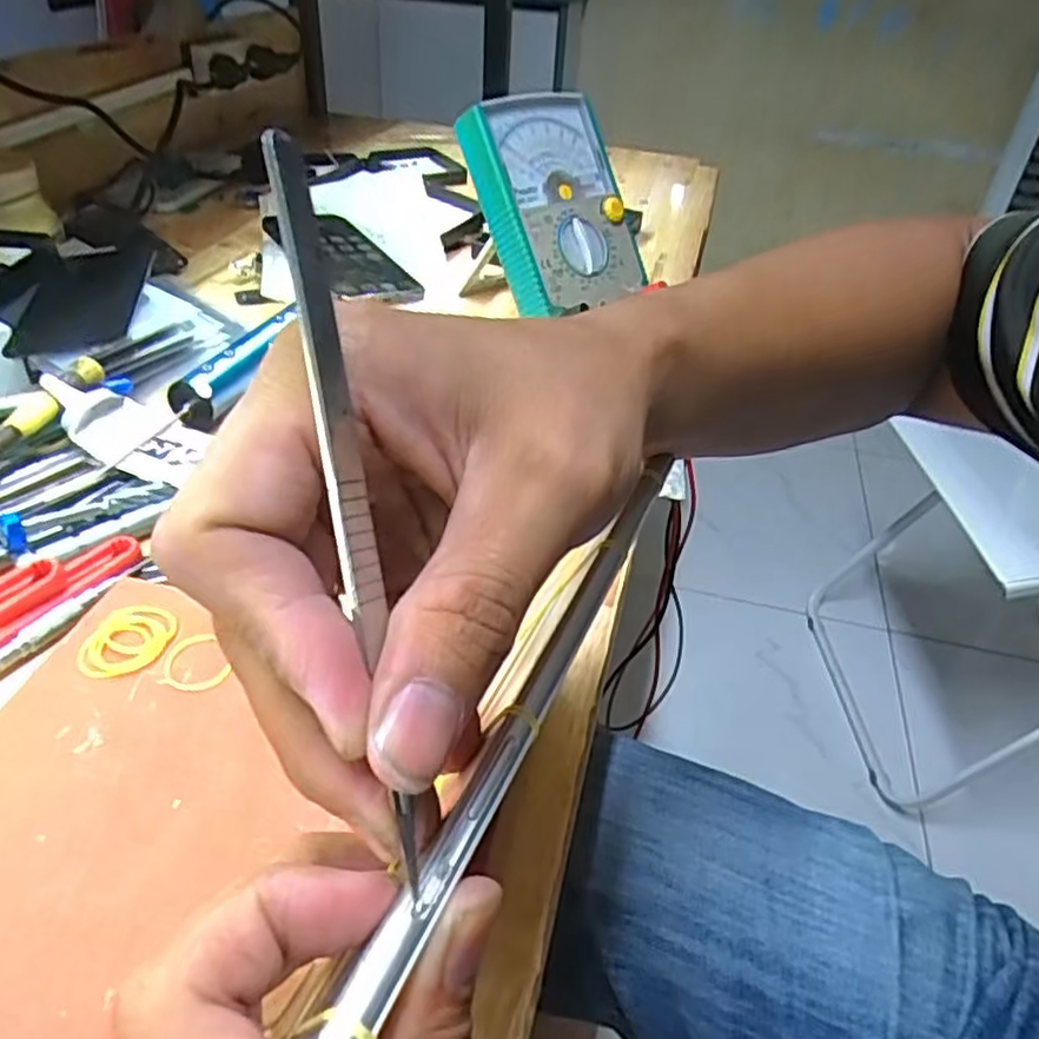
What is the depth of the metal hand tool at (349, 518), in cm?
13.4
